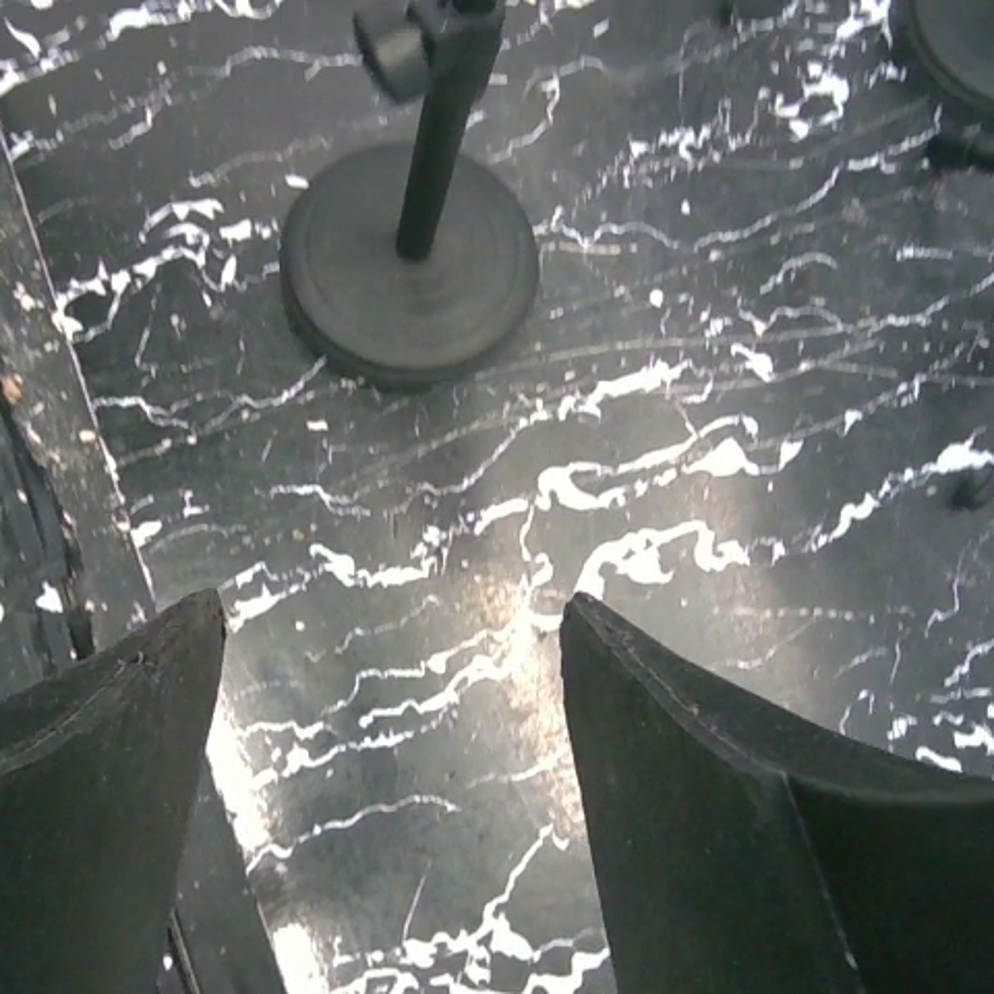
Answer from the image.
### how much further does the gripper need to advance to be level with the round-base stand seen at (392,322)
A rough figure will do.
0.20 meters.

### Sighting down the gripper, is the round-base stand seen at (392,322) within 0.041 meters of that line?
No.

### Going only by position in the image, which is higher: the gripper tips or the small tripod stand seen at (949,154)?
The small tripod stand seen at (949,154).

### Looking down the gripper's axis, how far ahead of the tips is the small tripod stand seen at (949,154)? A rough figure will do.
0.29 meters.

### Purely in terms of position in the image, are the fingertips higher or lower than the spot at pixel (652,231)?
Lower.

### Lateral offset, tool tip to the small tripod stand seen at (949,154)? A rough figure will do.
Right: 0.26 meters.

